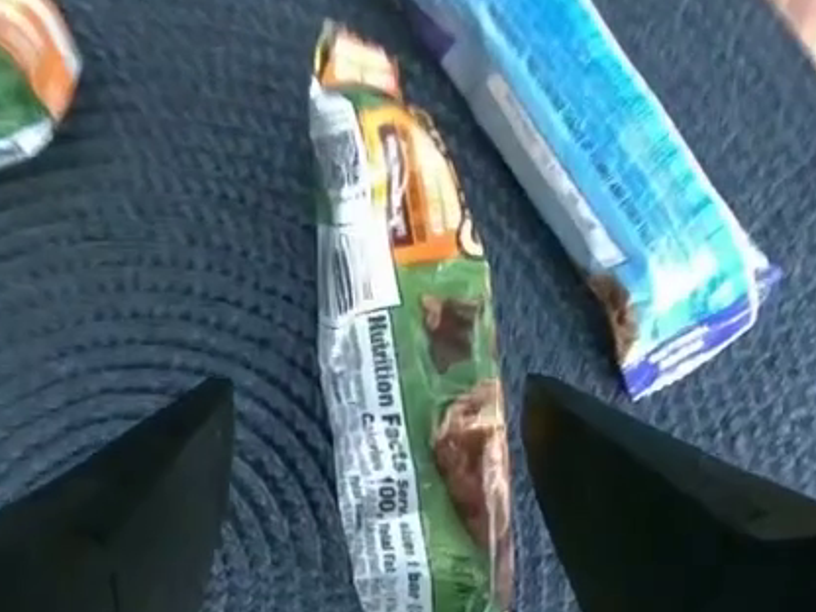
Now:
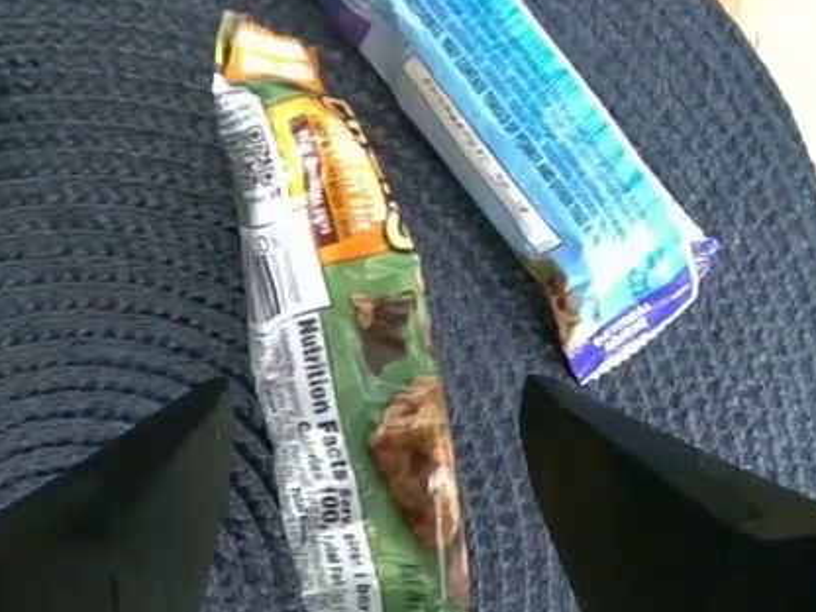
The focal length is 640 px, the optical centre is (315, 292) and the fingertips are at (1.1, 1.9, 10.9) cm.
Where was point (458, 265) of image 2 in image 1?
[520, 276]
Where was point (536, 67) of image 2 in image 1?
[614, 90]
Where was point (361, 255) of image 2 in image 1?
[434, 259]
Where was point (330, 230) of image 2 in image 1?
[405, 233]
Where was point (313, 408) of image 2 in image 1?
[378, 401]
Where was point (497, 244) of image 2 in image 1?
[559, 258]
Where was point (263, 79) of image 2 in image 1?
[356, 86]
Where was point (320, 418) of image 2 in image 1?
[384, 411]
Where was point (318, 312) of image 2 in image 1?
[388, 310]
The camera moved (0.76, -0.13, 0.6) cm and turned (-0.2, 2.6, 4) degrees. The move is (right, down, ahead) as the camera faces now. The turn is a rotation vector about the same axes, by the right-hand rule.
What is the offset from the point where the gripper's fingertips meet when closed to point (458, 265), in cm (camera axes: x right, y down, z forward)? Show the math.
In image 1: (520, 276)
Lens distortion: small
Corrected for the turn = (520, 276) rotated by (0.2, -2.6, -4) degrees = (487, 261)
Disparity in x = 487 - 458 = 29 px
Pixels from centre = 487 - 315 = 172 px
Depth = (focal length * move right - pixels from centre * move ahead) / disparity = (640 * 0.76 - 172 * 0.6) / 29 = (486.4 - 103.2) / 29 = 383.2 / 29 = 13.2 cm
Right of the camera = (x - centre x) * depth / focal length = (458 - 315) * 13.2 / 640 = 2.9 cm
Down from the camera = (y - centre y) * depth / focal length = (265 - 292) * 13.2 / 640 = -0.6 cm
Offset = (right, down, depth) - fingertips = (2.9, -0.6, 13.2) - (1.1, 1.9, 10.9) = (1.8, -2.5, 2.3) cm
Between the fingers? no
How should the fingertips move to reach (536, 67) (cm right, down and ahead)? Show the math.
In image 1: (614, 90)
Lens distortion: small
Corrected for the turn = (614, 90) rotated by (0.2, -2.6, -4) degrees = (565, 72)
Disparity in x = 565 - 536 = 29 px
Pixels from centre = 565 - 315 = 250 px
Depth = (focal length * move right - pixels from centre * move ahead) / disparity = (640 * 0.76 - 250 * 0.6) / 29 = (486.4 - 150) / 29 = 336.4 / 29 = 11.6 cm
Right of the camera = (x - centre x) * depth / focal length = (536 - 315) * 11.6 / 640 = 4.0 cm
Down from the camera = (y - centre y) * depth / focal length = (67 - 292) * 11.6 / 640 = -4.1 cm
Offset = (right, down, depth) - fingertips = (4.0, -4.1, 11.6) - (1.1, 1.9, 10.9) = (2.9, -6.0, 0.7) cm
Between the fingers? no
